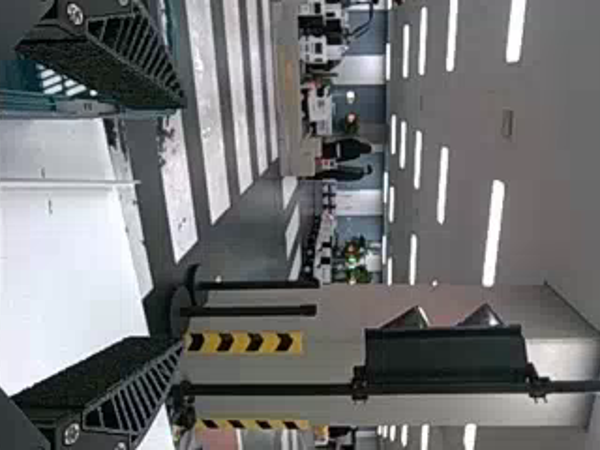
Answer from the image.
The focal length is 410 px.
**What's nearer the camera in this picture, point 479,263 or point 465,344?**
Closer: point 465,344

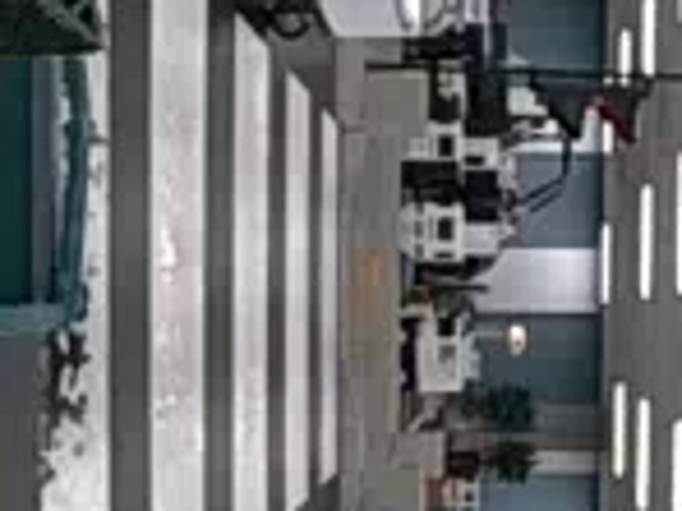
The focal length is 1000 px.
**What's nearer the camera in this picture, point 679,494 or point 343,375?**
Closer: point 343,375

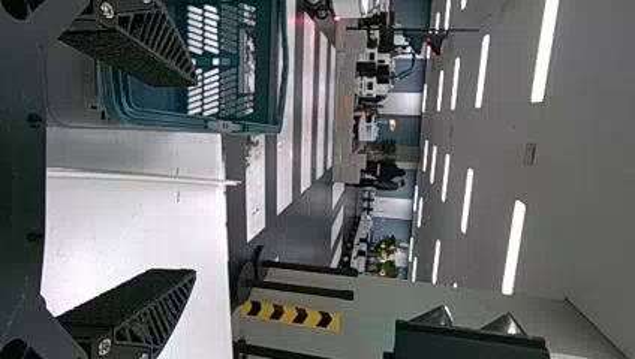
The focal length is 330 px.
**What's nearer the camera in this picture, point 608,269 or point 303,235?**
Closer: point 608,269

